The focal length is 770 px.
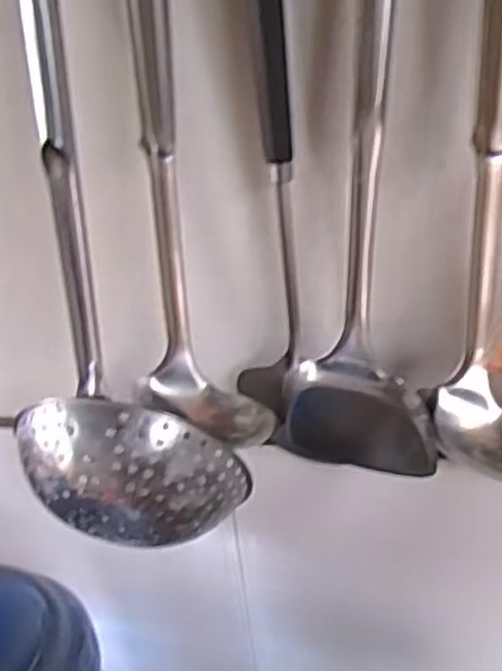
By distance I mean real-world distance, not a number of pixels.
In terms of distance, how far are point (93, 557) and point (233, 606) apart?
133 mm

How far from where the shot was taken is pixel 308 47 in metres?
0.438

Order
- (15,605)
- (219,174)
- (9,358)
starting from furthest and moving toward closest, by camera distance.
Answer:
(9,358)
(15,605)
(219,174)

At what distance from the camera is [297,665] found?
70.7 cm

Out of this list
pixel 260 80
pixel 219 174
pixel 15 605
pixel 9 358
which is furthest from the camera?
pixel 9 358

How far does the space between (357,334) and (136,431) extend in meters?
0.154

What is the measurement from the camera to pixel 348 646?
26.89 inches

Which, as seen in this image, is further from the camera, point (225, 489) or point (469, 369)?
point (225, 489)

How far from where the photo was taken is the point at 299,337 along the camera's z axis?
0.507 meters

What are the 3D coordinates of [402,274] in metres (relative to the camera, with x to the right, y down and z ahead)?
(0.096, -0.039, 0.489)

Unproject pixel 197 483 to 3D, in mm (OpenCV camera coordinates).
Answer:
(-36, 99, 516)

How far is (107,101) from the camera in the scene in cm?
48.5

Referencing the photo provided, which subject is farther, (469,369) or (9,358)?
(9,358)

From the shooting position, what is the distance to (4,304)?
0.593 meters

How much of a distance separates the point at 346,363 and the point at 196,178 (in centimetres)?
15.0

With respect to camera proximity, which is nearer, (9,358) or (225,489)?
(225,489)

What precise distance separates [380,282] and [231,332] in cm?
11.1

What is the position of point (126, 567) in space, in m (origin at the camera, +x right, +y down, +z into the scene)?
(-0.111, 0.208, 0.695)

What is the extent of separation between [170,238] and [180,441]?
0.435 feet

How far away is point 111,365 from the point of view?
564 mm

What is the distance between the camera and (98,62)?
47.1cm

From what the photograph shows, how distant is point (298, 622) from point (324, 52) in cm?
47.4

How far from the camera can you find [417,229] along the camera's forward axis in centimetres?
47.9
